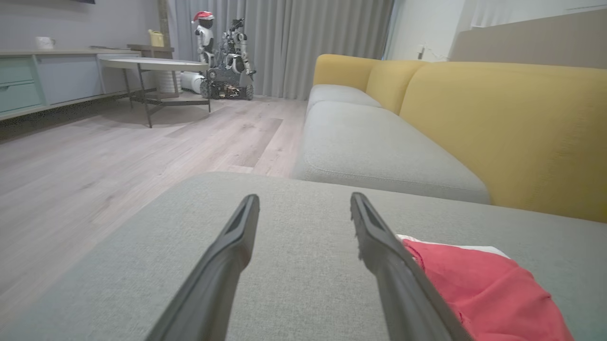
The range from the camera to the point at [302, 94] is 364.0 centimeters.
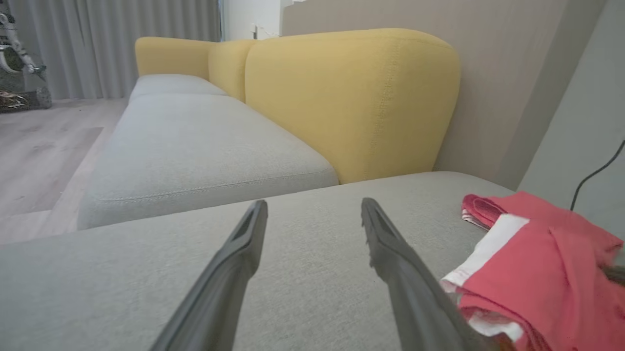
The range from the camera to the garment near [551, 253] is 19.8 centimeters.
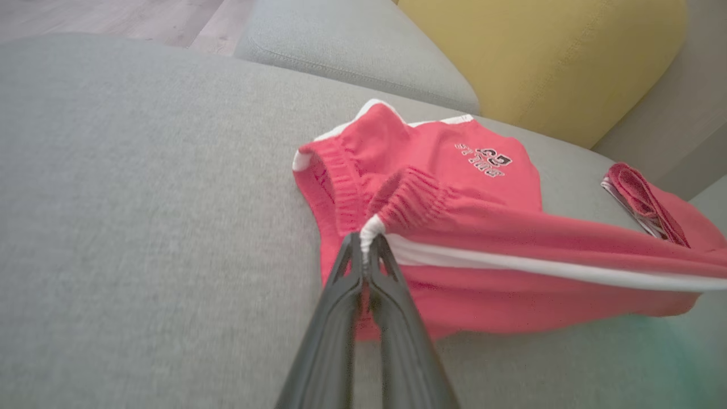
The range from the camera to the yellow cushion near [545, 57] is 56.7 centimeters.
